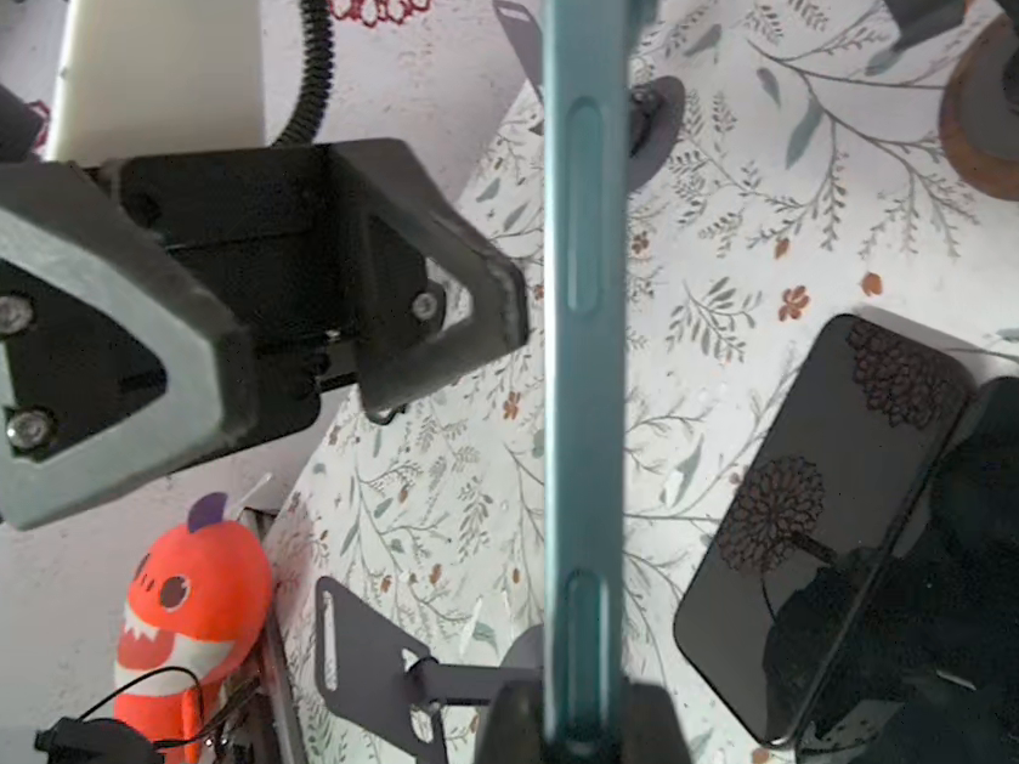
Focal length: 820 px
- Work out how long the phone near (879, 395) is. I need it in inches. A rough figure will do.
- 6 inches
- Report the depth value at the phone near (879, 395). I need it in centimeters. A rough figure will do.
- 31 centimeters
